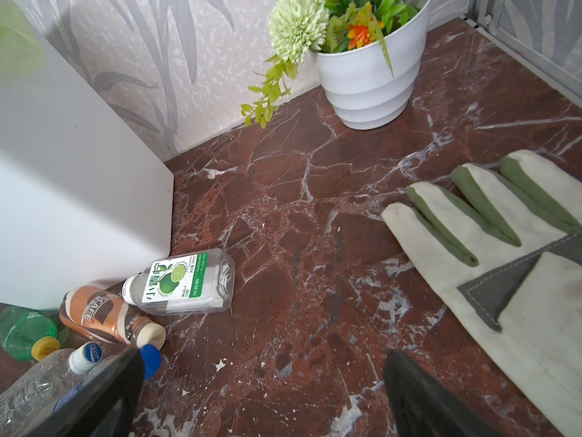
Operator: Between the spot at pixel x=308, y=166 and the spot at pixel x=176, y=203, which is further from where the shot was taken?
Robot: The spot at pixel x=176, y=203 is the more distant one.
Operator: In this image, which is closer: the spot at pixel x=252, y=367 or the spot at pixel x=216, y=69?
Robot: It's the spot at pixel x=252, y=367.
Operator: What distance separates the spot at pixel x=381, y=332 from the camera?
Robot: Around 23.3 cm.
